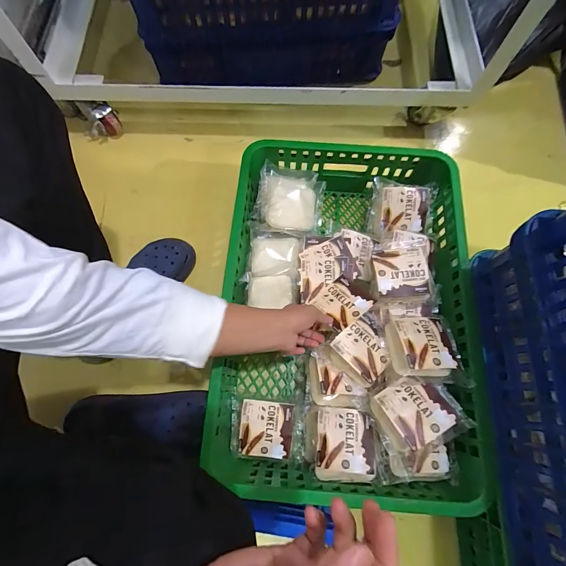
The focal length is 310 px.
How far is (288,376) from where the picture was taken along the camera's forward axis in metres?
0.623

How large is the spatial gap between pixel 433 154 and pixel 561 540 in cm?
60.1

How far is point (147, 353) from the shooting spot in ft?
1.104

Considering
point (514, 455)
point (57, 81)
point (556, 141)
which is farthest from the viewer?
point (556, 141)

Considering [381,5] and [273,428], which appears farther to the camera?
[381,5]

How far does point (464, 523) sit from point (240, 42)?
1095mm

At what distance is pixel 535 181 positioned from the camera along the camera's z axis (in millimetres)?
774

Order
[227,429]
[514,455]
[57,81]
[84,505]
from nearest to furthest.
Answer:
[84,505] < [514,455] < [227,429] < [57,81]

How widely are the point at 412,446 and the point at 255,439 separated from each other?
0.824 feet

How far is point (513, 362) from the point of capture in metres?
0.448

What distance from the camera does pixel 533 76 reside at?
2.680 ft

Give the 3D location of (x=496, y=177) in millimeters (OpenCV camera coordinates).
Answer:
(522, -257, 770)

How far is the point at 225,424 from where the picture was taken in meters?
0.582

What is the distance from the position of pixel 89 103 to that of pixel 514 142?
1062mm

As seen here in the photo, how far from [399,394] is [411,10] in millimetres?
1213

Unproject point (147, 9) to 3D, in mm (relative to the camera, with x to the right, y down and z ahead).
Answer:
(-280, -564, 650)

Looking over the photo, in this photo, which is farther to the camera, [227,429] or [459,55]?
[459,55]

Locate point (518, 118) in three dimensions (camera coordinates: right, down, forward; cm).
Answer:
(61.1, -42.6, 81.7)

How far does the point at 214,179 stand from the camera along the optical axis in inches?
30.86

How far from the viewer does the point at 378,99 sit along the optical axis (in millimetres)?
680

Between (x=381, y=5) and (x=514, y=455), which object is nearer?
(x=514, y=455)

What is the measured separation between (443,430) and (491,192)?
59.9cm

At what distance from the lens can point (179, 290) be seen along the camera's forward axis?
358mm
